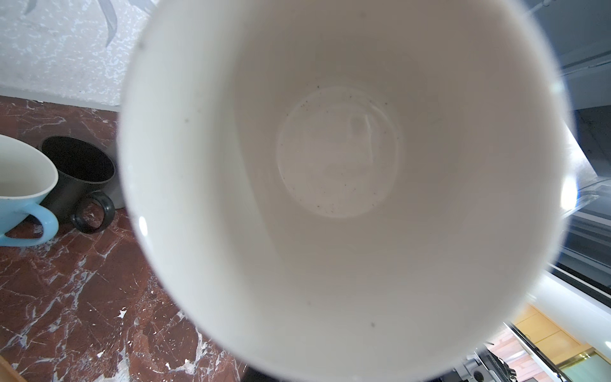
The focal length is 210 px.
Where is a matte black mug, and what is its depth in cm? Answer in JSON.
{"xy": [86, 167], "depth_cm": 33.3}
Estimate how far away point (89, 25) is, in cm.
41.5
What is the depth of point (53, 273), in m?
0.28
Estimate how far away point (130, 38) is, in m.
0.49
